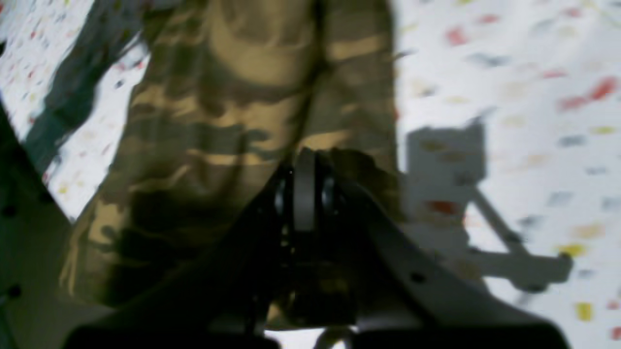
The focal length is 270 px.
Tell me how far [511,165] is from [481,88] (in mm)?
51

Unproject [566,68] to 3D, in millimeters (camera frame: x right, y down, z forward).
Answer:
(149, -63, 153)

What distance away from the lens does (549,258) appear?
14.6 centimetres

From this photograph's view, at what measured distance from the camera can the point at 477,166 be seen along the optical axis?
164 mm

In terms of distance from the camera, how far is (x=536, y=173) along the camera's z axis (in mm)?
154

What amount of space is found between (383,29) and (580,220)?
16.8 cm

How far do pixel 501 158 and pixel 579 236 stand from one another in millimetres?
57

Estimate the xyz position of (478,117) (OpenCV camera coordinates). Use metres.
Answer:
(0.106, -0.036, 0.168)

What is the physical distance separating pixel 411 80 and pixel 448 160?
6.1cm

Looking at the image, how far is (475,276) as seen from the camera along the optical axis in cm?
15.5

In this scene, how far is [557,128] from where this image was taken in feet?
0.500

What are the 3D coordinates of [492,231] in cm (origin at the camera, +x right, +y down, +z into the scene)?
(10.7, 3.3, 15.6)

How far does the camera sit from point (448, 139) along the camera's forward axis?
171 mm

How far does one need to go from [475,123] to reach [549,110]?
0.039 metres

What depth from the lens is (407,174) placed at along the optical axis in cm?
17.5

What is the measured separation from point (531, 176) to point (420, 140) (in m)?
0.065

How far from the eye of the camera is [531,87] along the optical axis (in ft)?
0.522

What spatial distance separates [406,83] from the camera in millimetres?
184
